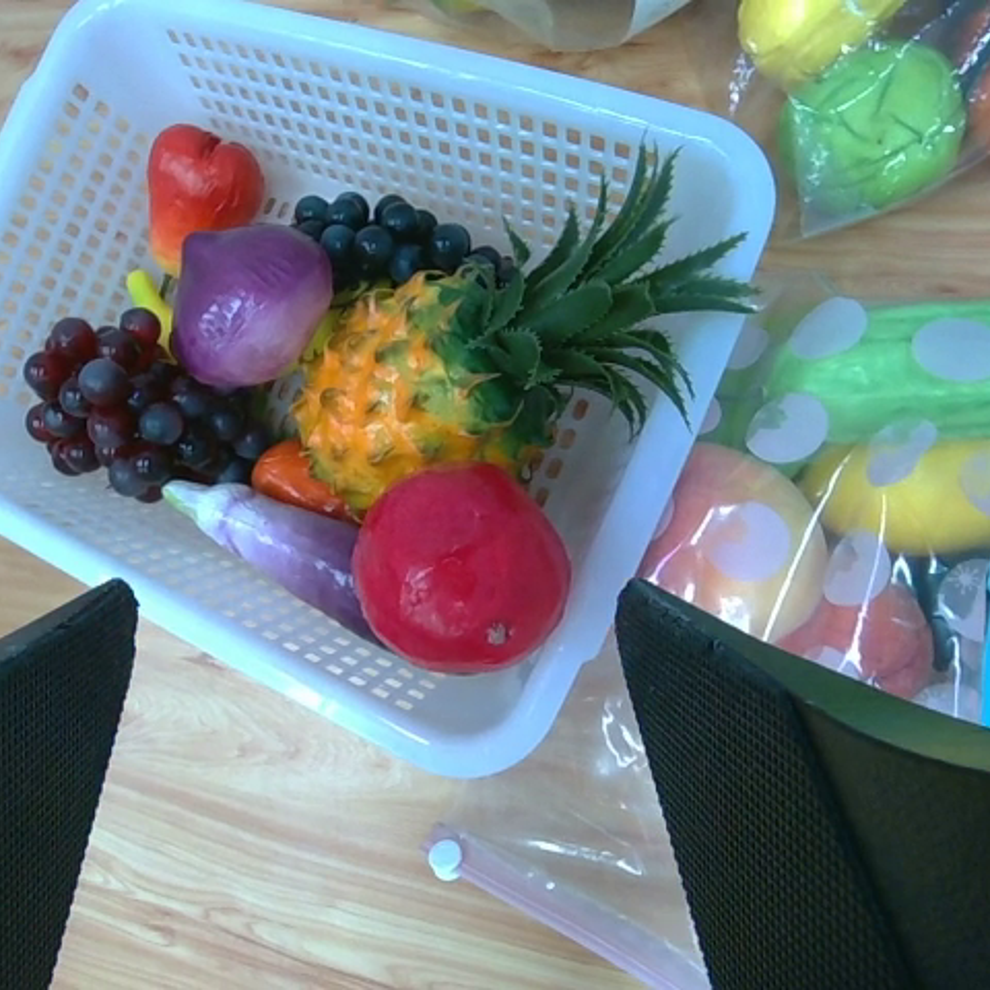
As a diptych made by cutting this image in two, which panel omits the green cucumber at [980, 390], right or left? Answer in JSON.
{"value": "left"}

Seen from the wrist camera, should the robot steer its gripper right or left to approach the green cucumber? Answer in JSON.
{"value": "right"}

